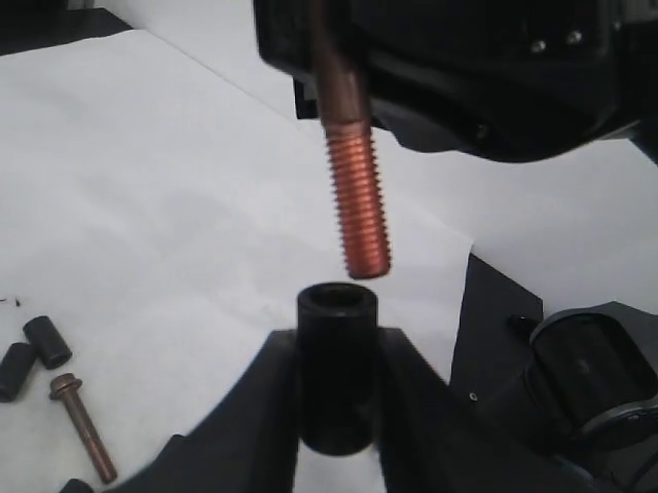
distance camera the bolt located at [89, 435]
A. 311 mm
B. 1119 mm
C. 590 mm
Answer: A
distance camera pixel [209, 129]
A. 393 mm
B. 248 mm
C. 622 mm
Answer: C
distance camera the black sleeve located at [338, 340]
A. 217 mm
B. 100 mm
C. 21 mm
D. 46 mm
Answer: B
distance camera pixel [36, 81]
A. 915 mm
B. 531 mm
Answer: B
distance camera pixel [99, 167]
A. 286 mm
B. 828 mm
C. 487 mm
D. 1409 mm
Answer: C
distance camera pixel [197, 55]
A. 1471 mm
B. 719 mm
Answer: B
